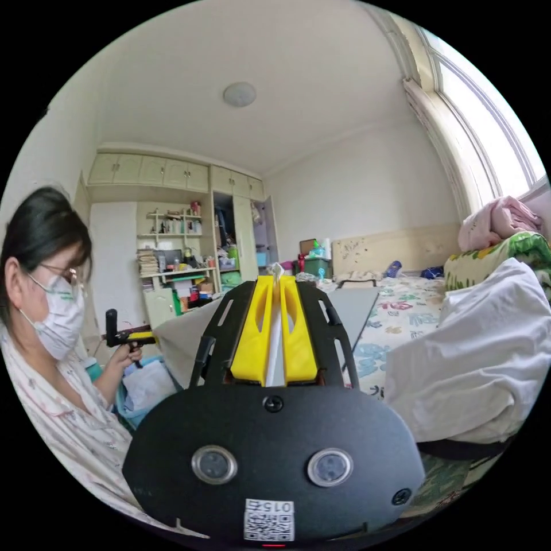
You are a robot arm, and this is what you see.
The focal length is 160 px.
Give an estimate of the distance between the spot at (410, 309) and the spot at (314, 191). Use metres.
4.07 metres.

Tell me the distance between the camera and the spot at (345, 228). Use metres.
3.65 metres.

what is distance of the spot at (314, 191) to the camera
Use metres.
4.04 metres.

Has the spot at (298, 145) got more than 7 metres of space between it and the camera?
Nope.

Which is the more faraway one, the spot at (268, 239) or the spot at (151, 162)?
The spot at (268, 239).

